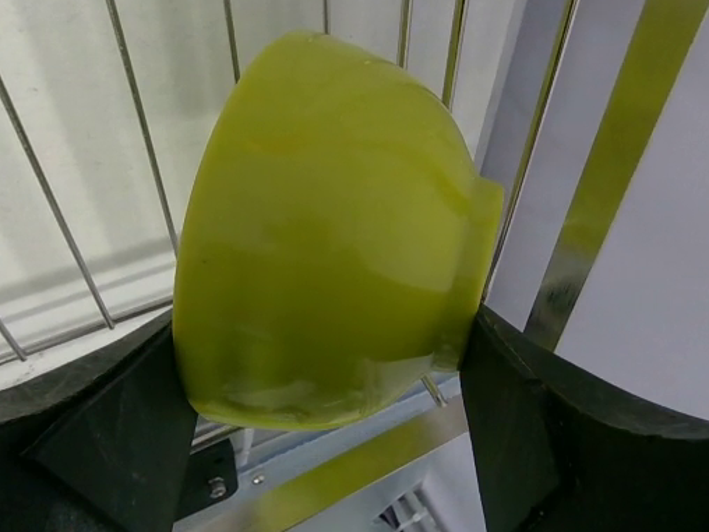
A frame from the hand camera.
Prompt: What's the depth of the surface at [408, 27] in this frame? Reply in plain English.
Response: The estimated depth of the surface at [408, 27] from the camera is 19.8 centimetres.

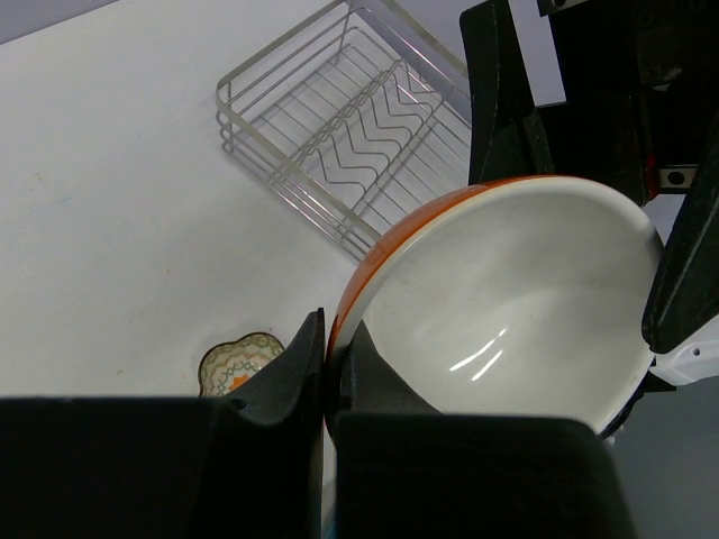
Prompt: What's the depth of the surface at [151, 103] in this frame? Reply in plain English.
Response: The estimated depth of the surface at [151, 103] from the camera is 50.3 centimetres.

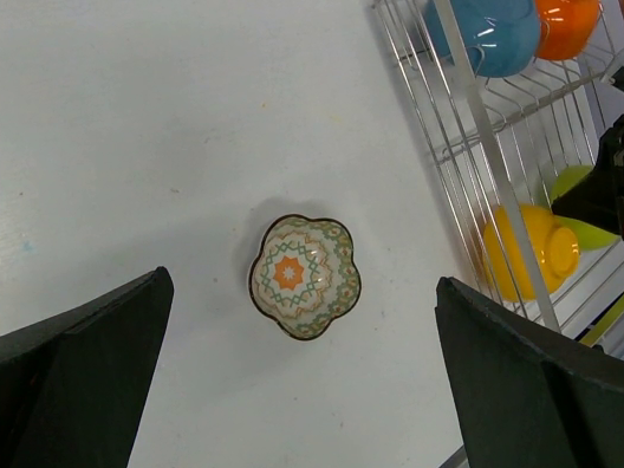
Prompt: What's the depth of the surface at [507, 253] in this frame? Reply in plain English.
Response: The estimated depth of the surface at [507, 253] from the camera is 46.7 centimetres.

